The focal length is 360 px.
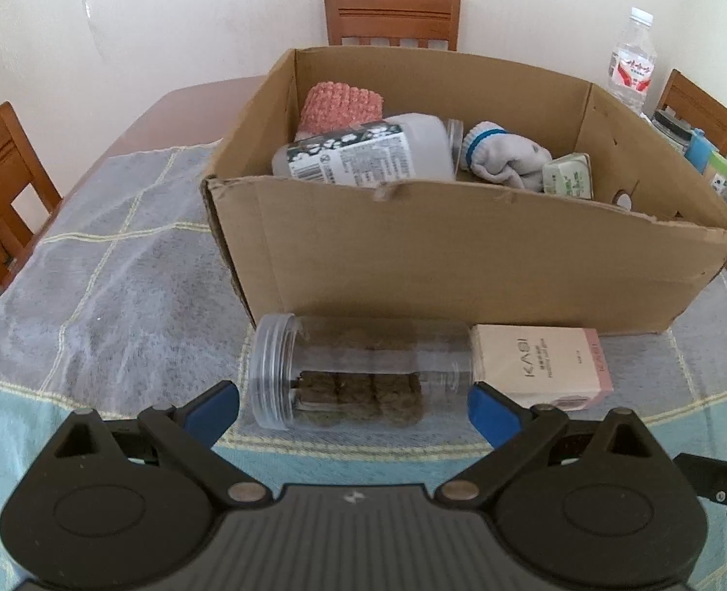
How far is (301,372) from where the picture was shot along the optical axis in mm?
136

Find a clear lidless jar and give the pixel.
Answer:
(358, 376)

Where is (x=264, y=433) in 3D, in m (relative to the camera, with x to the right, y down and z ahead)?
(-0.048, 0.067, 0.163)

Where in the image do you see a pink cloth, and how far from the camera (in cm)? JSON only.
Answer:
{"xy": [343, 106], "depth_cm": 23.6}

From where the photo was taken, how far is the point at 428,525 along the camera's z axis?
50mm

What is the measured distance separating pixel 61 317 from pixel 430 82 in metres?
0.35

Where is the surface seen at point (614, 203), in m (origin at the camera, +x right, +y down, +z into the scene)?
(0.225, -0.082, 0.259)

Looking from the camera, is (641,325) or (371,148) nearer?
(371,148)

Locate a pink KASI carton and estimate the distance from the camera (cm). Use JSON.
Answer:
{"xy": [543, 366], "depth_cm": 16.1}

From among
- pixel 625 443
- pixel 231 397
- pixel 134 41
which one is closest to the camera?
pixel 625 443

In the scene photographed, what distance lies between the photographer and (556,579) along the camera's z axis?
1.36 inches

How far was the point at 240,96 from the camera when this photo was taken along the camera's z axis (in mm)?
454

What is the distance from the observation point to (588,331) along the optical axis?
17.6 centimetres

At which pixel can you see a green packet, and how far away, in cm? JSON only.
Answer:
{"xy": [570, 174], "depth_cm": 25.4}

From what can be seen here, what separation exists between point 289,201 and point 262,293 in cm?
5.7

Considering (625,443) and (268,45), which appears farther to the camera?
(268,45)

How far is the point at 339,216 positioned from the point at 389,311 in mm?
58

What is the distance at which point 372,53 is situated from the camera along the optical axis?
0.25 m

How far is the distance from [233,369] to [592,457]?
171 millimetres

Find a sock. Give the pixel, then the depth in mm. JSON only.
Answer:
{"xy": [504, 159], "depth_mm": 263}

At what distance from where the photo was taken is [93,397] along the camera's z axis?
0.533 ft

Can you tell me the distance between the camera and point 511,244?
129mm

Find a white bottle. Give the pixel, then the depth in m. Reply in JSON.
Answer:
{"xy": [368, 152], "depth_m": 0.153}
